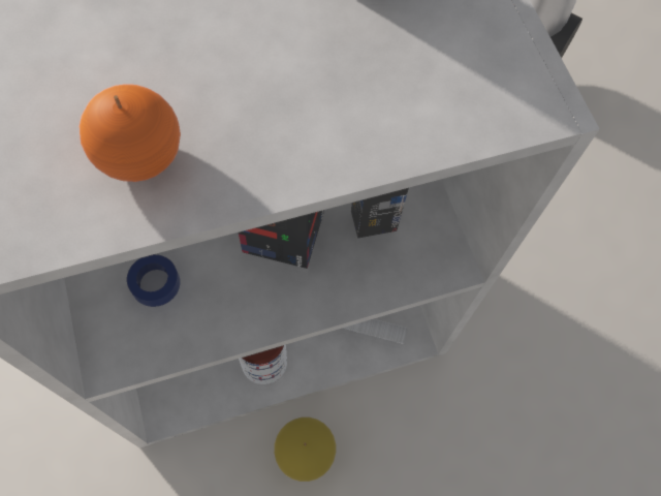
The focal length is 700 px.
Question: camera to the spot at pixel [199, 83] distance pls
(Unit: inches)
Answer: Around 20 in.

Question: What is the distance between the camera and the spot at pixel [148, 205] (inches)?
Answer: I'd estimate 18 in.

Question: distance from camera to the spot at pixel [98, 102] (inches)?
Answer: Looks like 17 in.

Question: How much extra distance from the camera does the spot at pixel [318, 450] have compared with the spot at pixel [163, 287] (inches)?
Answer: 7 in.

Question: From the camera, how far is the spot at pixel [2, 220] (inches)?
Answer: That's 18 in.

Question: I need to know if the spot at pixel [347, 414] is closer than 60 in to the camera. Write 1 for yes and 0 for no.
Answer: 1

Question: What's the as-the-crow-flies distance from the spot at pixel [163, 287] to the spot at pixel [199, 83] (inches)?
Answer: It comes to 11 in.

